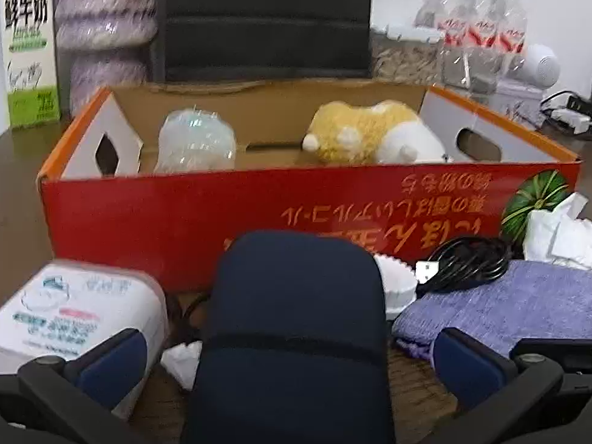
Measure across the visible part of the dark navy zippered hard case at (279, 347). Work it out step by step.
Physical size ≈ 6.7 cm
Edge pixels: (201, 349), (388, 346)
Apparent size = sqrt((388 - 201)^2 + (349 - 346)^2) = 187 px
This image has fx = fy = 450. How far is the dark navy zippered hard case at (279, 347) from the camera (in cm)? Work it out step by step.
Distance from the camera = focal length * physical size / apparent size = 450 * 6.7 / 187 = 16.1 cm
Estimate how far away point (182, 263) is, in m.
0.223
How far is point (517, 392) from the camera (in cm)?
7.8
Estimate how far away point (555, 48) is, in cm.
70.5
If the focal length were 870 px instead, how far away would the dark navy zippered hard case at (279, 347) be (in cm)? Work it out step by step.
Distance from the camera = focal length * physical size / apparent size = 870 * 6.7 / 187 = 31.2 cm
